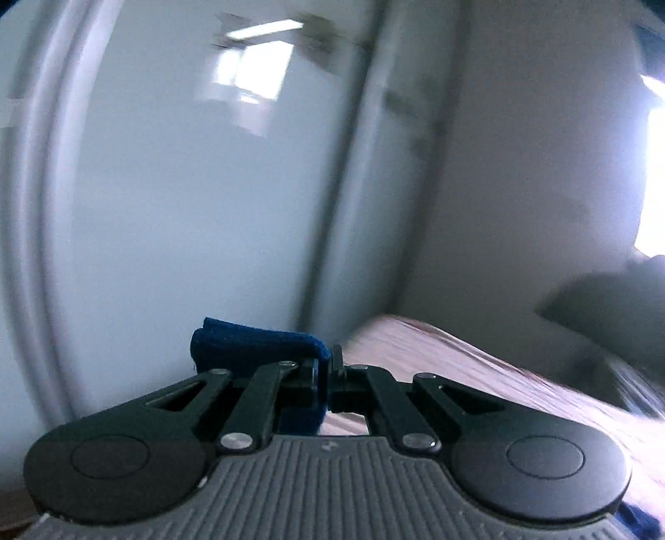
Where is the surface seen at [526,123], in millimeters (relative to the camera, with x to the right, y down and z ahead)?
(1009, -794, 1188)

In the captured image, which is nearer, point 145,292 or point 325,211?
point 145,292

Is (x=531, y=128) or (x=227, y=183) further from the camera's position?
(x=531, y=128)

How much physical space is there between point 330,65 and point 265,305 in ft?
2.094

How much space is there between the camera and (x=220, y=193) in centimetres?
54.4

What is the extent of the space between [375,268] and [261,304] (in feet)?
2.031

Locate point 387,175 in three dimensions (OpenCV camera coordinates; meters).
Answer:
(0.214, -0.375, 1.065)

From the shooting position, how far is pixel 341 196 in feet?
2.824

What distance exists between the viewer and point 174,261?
51.2 cm

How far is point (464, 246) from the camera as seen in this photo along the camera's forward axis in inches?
58.32

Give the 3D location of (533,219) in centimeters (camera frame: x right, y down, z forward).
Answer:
(101.4, -29.3, 126.1)

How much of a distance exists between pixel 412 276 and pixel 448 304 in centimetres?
25.2

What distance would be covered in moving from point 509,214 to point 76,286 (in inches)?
64.77

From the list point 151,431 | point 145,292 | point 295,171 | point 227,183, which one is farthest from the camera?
point 295,171

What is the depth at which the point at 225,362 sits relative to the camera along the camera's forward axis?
123mm

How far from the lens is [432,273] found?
62.85 inches

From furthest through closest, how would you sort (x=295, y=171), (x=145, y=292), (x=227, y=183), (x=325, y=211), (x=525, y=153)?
1. (x=525, y=153)
2. (x=325, y=211)
3. (x=295, y=171)
4. (x=227, y=183)
5. (x=145, y=292)

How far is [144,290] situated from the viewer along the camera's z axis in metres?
0.475

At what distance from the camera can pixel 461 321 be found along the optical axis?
1.531 meters

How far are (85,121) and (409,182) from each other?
1.220m

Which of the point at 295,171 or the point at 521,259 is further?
the point at 521,259

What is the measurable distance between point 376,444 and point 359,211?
95.7 cm

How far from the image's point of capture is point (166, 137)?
1.310 ft
